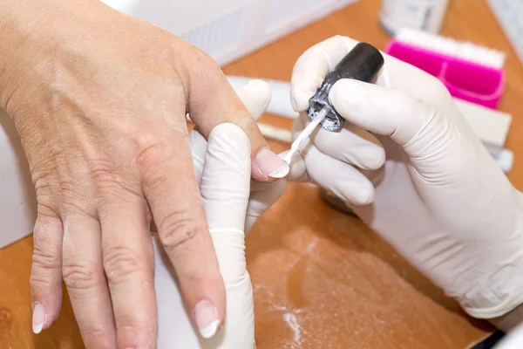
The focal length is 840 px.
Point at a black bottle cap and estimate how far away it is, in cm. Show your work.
Location: (345, 69)
Edges: (312, 119), (373, 46)
Span in pixels = √((373 − 312)² + (119 − 46)²) = 95 px
True span ≈ 3.5 cm
Depth = focal length × true span / span in pixels = 840 × 3.5 / 95 = 30.9 cm
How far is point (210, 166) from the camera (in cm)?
28.3
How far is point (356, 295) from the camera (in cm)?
33.8
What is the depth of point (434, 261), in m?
0.335
